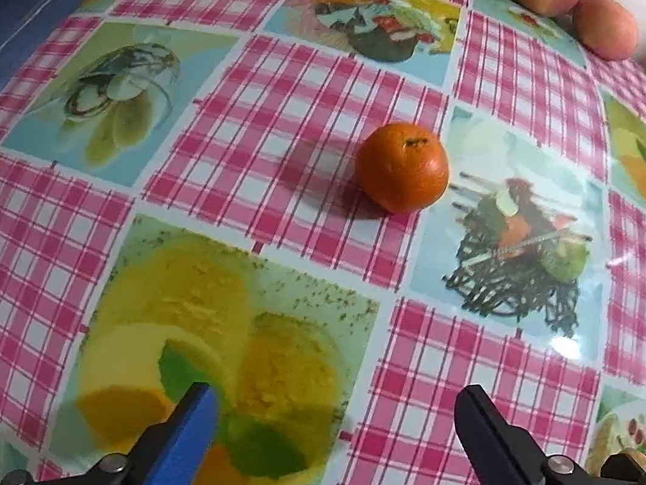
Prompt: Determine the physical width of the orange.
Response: 3.9 cm.

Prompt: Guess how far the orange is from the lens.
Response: 13.9 cm.

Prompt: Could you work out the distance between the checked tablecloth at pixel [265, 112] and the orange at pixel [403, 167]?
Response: 8.1 cm.

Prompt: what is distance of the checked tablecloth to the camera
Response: 17.3 cm.

